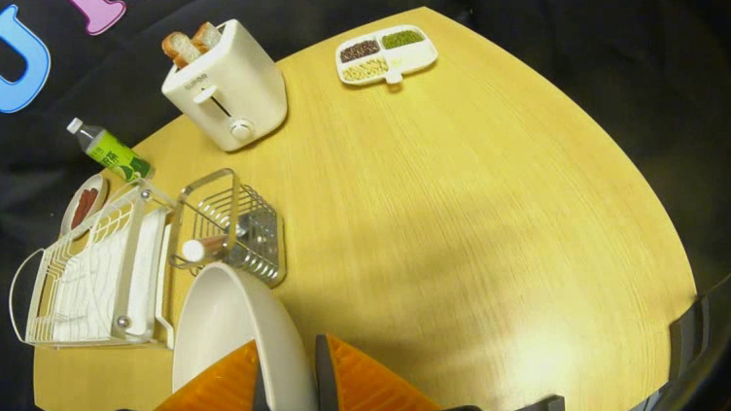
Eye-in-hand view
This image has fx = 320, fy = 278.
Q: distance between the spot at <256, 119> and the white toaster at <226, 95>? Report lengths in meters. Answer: They're about 0.062 m apart.
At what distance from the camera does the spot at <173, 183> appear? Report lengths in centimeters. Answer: It's about 48.7 cm away.
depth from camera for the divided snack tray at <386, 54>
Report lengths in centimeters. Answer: The depth is 44.4 cm.
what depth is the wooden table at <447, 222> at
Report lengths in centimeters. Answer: 27.4 cm.
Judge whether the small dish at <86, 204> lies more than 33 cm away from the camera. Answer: yes
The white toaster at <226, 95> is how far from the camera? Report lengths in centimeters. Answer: About 36.5 cm from the camera.
